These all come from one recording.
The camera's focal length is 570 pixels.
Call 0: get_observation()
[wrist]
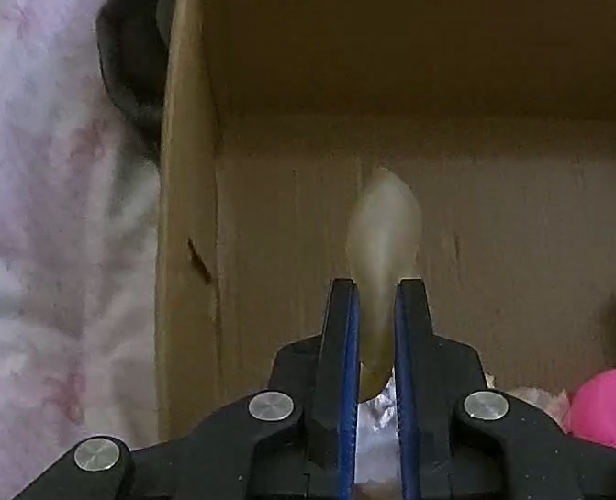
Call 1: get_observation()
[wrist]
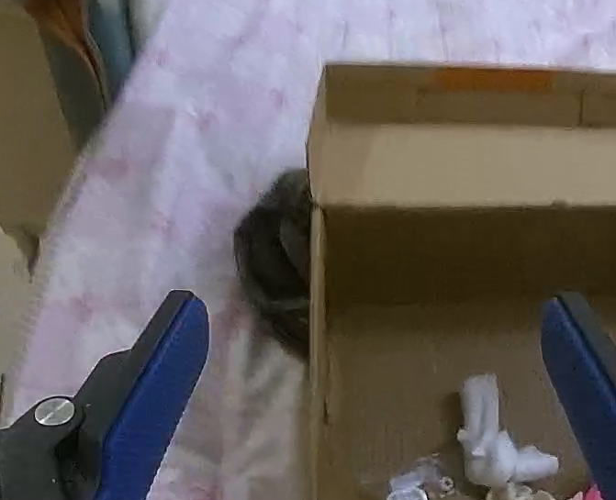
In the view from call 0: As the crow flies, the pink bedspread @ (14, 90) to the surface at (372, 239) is 23.4 centimetres.
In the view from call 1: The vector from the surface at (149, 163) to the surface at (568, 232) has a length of 33.2 centimetres.
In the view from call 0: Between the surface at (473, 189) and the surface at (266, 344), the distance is 11.8 centimetres.
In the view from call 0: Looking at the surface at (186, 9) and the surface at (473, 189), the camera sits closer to the surface at (186, 9).
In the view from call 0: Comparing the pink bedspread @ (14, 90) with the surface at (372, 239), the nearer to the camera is the surface at (372, 239).
